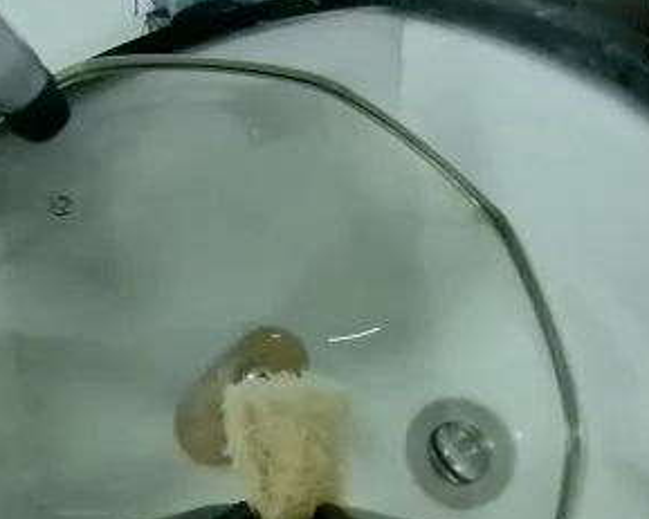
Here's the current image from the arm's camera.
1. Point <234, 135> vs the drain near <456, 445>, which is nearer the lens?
the drain near <456, 445>
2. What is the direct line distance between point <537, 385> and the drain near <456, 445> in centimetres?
6.4 cm
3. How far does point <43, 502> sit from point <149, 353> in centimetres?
8.7 cm
